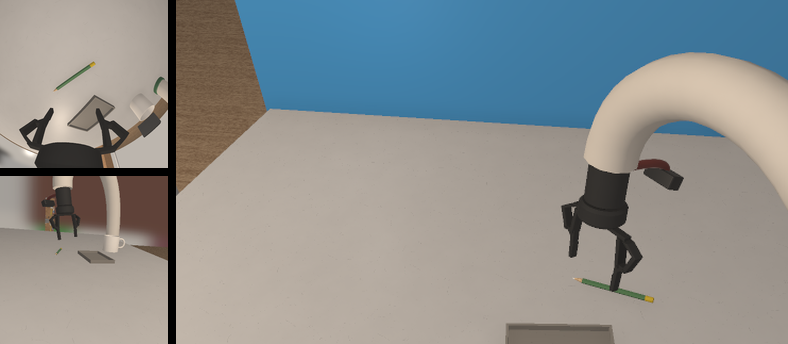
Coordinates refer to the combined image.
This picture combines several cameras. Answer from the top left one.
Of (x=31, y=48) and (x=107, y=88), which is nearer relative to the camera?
(x=31, y=48)

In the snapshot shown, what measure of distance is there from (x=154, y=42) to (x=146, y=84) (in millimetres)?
170

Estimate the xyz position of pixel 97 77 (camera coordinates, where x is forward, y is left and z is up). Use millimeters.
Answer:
(215, -36, 19)

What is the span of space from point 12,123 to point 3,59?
354mm

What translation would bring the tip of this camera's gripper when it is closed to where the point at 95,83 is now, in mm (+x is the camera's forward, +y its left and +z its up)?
(59, -53, 61)

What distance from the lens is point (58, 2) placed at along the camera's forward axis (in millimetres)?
112

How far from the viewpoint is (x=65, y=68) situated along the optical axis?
0.629ft

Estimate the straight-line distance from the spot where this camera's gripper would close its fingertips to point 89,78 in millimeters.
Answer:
95

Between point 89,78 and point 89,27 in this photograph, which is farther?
point 89,78

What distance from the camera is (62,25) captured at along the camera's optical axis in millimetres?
144

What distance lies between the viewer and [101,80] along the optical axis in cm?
22.1

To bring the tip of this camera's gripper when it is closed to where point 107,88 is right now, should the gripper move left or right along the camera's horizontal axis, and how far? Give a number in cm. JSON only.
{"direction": "right", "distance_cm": 9.2}

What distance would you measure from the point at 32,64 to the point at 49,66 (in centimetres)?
5.1

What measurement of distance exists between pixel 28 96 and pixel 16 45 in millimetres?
163

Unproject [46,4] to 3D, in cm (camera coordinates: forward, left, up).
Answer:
(10.8, 8.6, 20.0)

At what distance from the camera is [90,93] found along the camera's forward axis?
0.771 ft

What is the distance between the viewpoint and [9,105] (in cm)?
21.7

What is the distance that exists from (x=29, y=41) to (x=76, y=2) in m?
0.16

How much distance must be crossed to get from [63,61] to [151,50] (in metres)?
0.31

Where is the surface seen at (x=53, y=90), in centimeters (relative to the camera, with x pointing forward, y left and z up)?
(21.3, 8.9, -1.8)

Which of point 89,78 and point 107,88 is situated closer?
point 89,78

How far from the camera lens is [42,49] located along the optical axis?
0.16 metres

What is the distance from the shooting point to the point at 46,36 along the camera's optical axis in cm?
14.9

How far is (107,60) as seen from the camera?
19.8 centimetres
